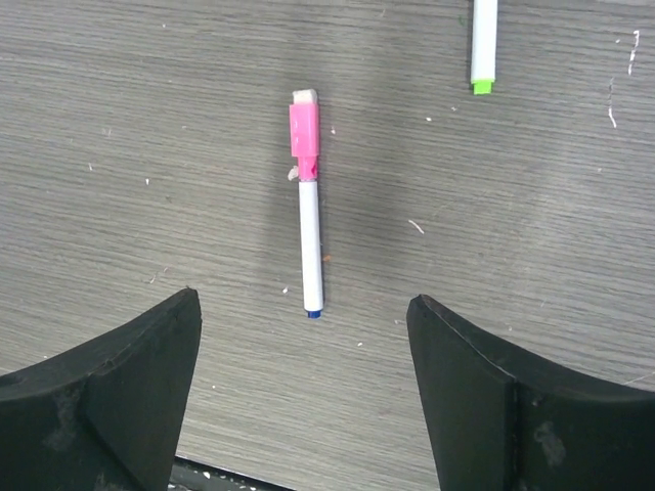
Prompt: Is the neon green cap right of the gripper or left of it?
Response: right

Prompt: Tool tip moves 19 cm along its heading. Still short of the white pen @ <303, 109> afterwards? True or false?
Response: false

Prompt: Camera distance of the neon green cap? (Unit: cm) Roughly is fine.
Response: 19 cm

